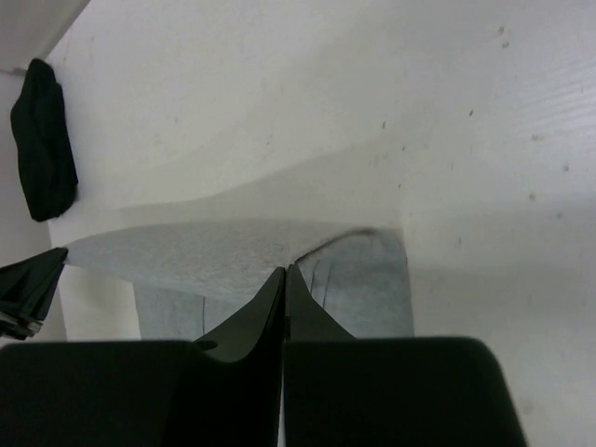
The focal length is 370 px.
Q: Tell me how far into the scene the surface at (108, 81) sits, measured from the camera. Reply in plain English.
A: Maybe 461mm.
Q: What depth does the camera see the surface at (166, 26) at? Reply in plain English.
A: Approximately 370mm.
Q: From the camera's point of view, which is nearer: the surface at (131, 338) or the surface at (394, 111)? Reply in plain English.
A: It looks like the surface at (394, 111) is nearer.
